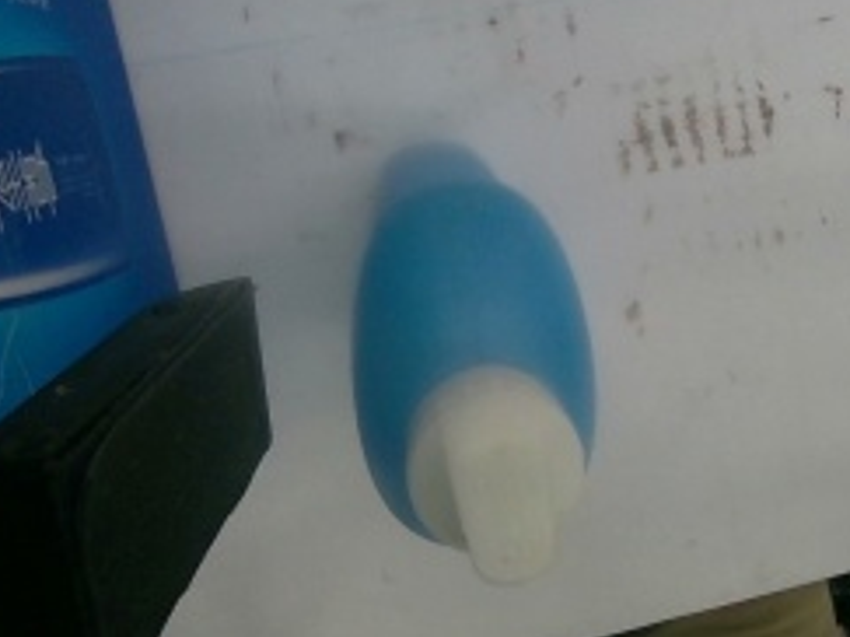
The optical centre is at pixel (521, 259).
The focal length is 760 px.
Q: Output the position of the bottle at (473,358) relative to the camera: x, y, z in cm, axes x right, y down, z forward.
A: [-0.9, 1.9, 15.0]
